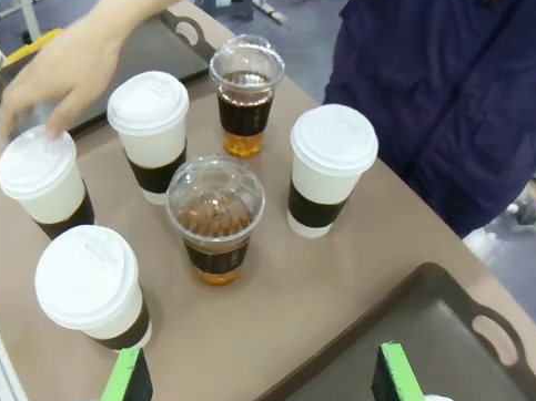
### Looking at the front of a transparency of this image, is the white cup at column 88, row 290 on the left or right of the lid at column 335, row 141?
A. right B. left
B. left

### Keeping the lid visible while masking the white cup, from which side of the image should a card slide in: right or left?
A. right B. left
B. left

